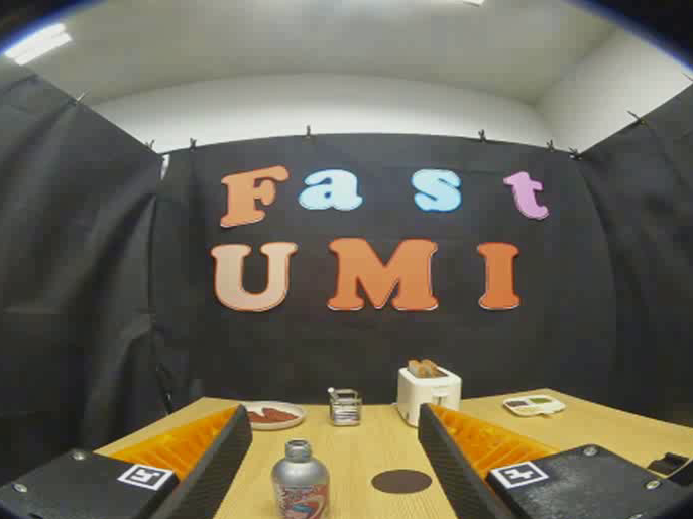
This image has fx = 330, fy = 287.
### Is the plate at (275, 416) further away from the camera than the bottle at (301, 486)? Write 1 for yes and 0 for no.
1

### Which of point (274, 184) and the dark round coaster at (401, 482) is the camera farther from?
point (274, 184)

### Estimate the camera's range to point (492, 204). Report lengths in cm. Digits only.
111.3

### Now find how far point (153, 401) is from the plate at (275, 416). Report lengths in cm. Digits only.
56.9

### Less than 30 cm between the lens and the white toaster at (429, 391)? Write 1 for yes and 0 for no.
0

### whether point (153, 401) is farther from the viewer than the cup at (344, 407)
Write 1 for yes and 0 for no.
1

